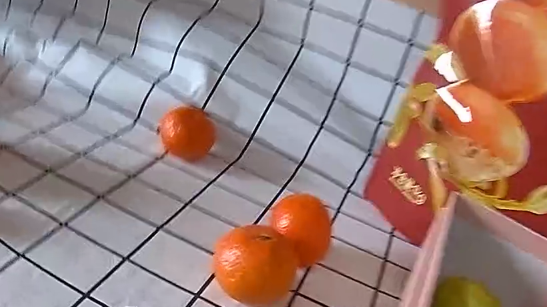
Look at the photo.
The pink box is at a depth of 318 millimetres.
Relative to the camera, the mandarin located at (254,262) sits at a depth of 261 millimetres.
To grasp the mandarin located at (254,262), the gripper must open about 45 millimetres.
